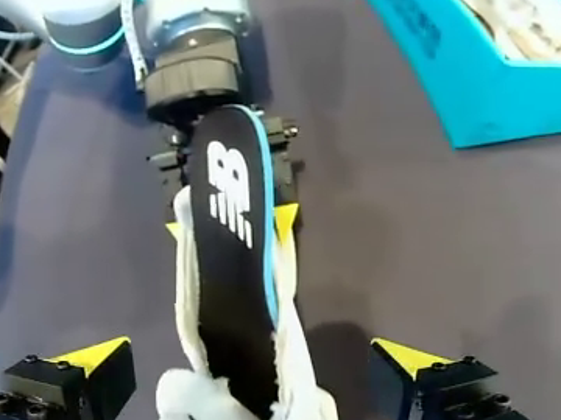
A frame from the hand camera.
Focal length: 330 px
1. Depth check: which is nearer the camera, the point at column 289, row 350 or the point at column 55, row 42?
the point at column 289, row 350
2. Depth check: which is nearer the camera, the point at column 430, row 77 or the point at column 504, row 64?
the point at column 504, row 64
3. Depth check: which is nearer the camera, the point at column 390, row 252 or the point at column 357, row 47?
the point at column 390, row 252
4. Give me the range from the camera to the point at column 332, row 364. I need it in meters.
0.265 meters
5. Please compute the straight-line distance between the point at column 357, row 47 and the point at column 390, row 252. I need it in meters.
0.262 meters
